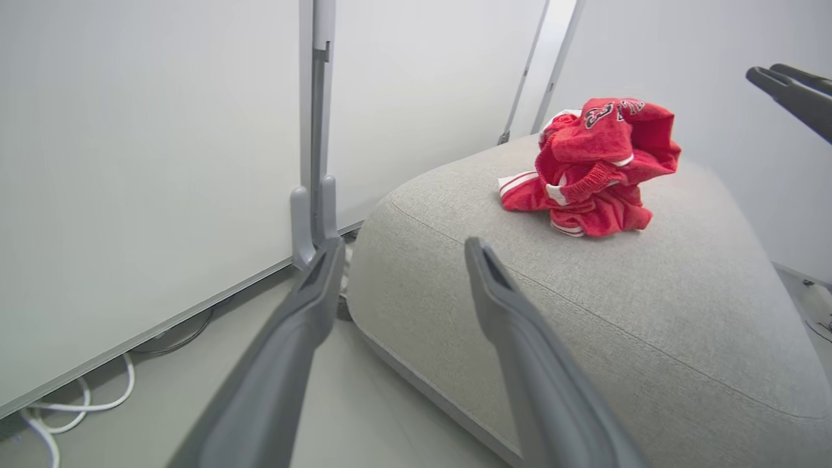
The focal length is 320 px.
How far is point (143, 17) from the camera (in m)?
0.339
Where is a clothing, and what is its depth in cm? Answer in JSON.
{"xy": [591, 175], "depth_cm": 32.4}
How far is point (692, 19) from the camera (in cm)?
97.3
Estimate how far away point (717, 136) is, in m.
1.017
